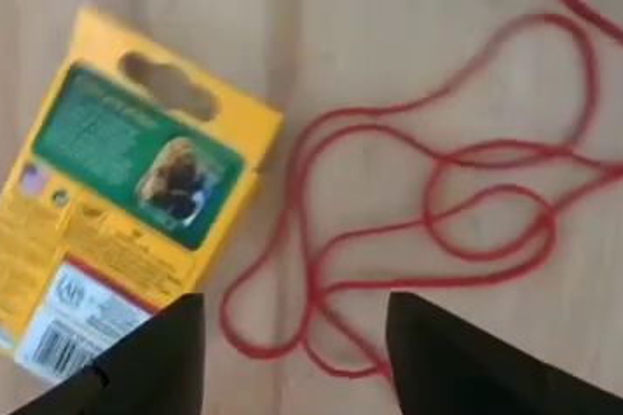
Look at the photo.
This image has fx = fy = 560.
fingers -> the green-labelled packet: lateral, vertical, depth? Roughly is fine.

Left by 49 millimeters, up by 1 millimeter and forward by 69 millimeters.

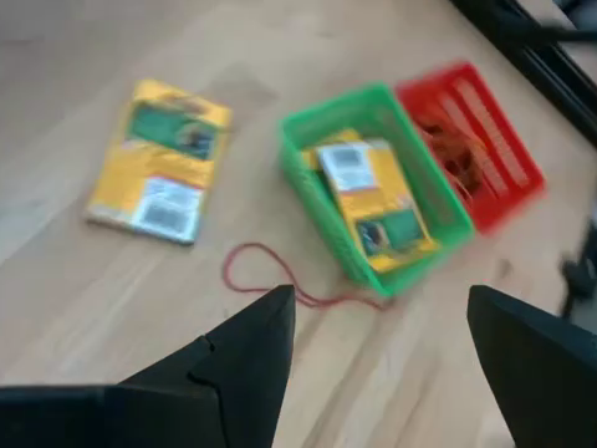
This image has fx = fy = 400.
fingers -> the green label: lateral, vertical, depth? Roughly is fine.

Left by 144 millimeters, up by 21 millimeters and forward by 216 millimeters.

